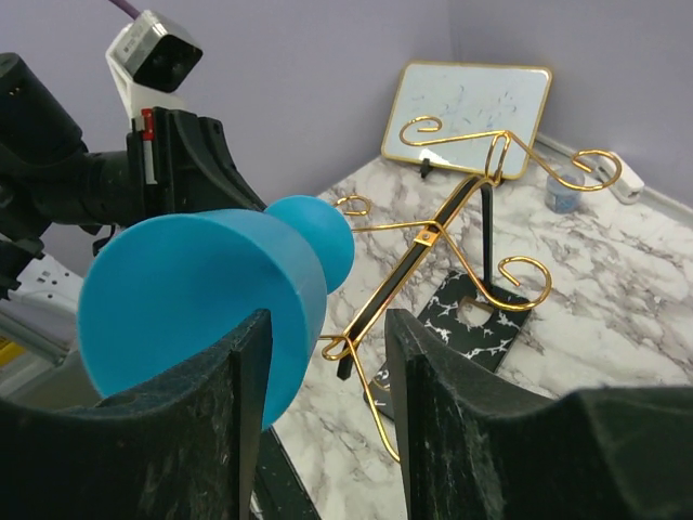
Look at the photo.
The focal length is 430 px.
The actual distance between the point at (x=322, y=126) and the point at (x=87, y=261) is close to 0.525 metres.
Between the point at (x=263, y=163) and the point at (x=120, y=21), the one closer to the camera is the point at (x=120, y=21).
Of the point at (x=87, y=261) and the point at (x=310, y=388), the one sitting further away is the point at (x=87, y=261).
From where the picture was taken, the point at (x=104, y=49) is about 0.611 metres away.
From where the picture was taken, the point at (x=392, y=484) is about 0.549 metres away.
